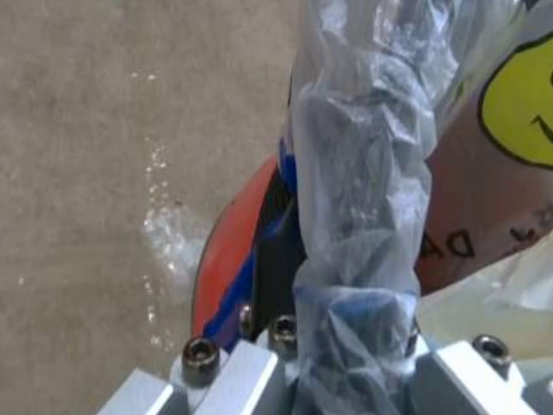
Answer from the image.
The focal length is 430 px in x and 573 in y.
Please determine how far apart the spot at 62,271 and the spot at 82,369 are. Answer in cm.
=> approx. 9.5 cm
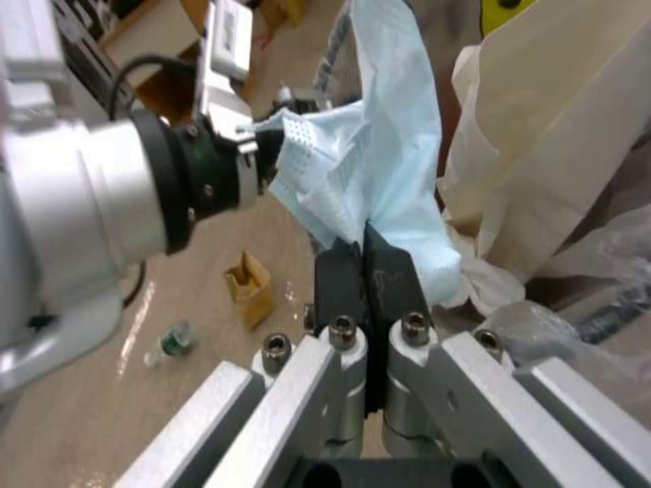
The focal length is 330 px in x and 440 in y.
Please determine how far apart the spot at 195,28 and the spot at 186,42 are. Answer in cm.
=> approx. 5.9 cm
